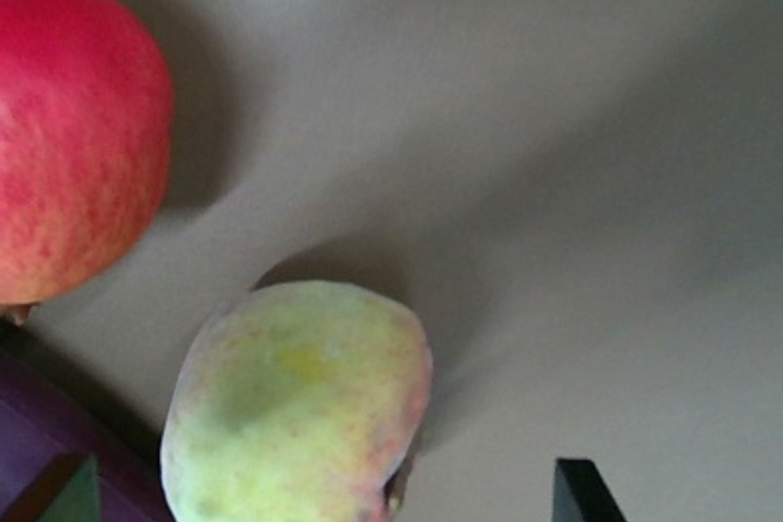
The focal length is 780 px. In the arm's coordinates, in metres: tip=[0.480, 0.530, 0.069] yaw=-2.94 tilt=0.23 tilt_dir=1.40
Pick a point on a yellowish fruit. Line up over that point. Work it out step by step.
Yellowish fruit: pixel (298, 433)
Where the gripper would land: (343, 424)
Offset right in the image: about -0.011 m
Offset up in the image: about -0.002 m
Image right, in the arm's axes = (cos(yaw), sin(yaw)) = (cos(-2.94), sin(-2.94)) = (-0.980, -0.200)
Image up, in the arm's axes = (-sin(yaw), cos(yaw)) = (0.200, -0.980)
Move = offset right * image right + offset up * image up = -0.011 * (-0.980, -0.200) + (-0.002) * (0.200, -0.980) = (0.010, 0.004) m
New position = tip + move = (0.480, 0.530) + (0.010, 0.004) = (0.490, 0.534) m
Length of the move = sqrt(0.010^2 + 0.004^2) = 0.011 m
Lined up already (within 0.02 m)? 0.011 < 0.02, so yes
